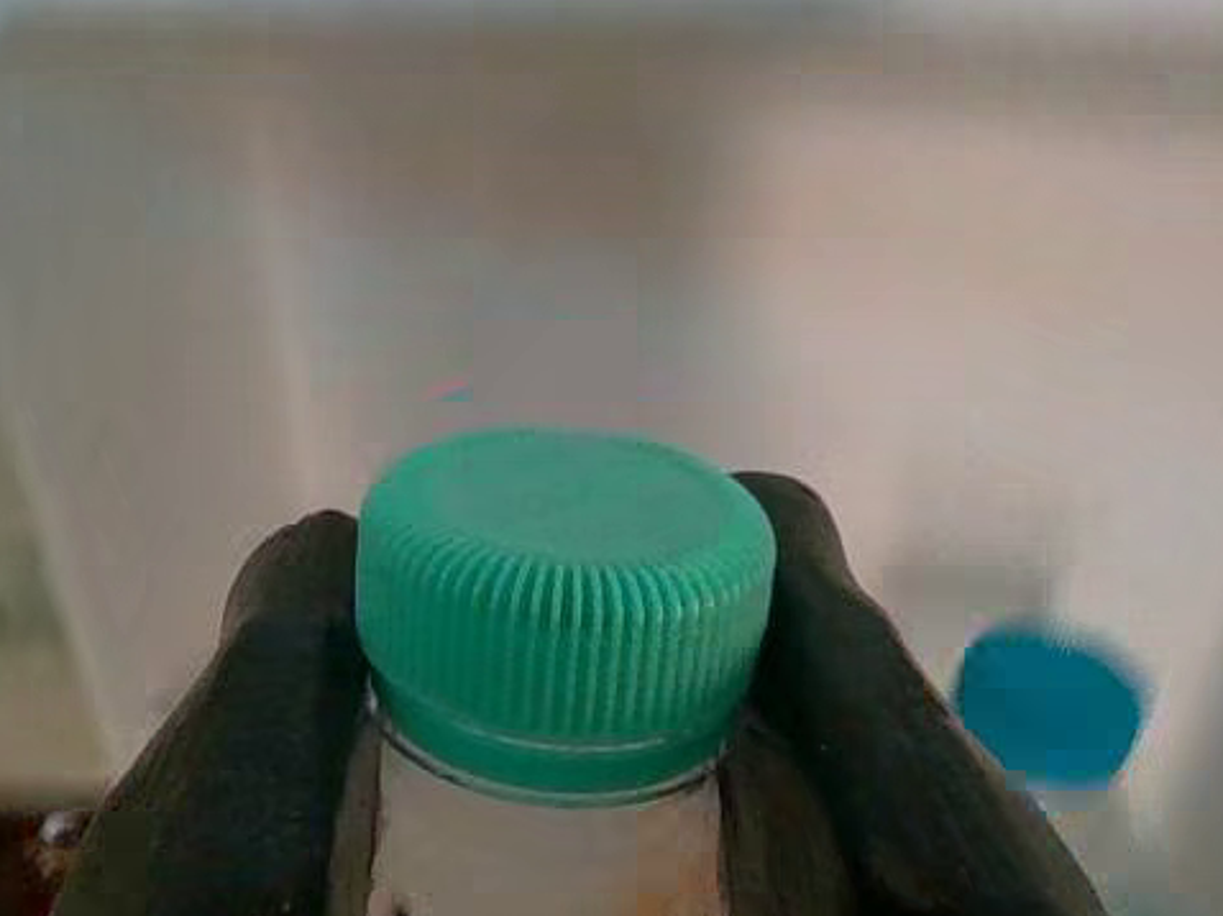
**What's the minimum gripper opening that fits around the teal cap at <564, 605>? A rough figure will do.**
3 cm

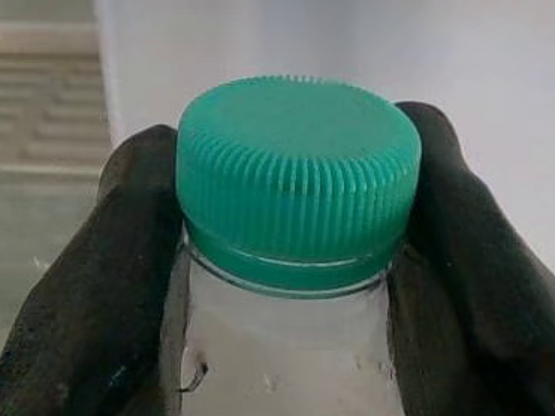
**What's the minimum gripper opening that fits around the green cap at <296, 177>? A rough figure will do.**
3 cm

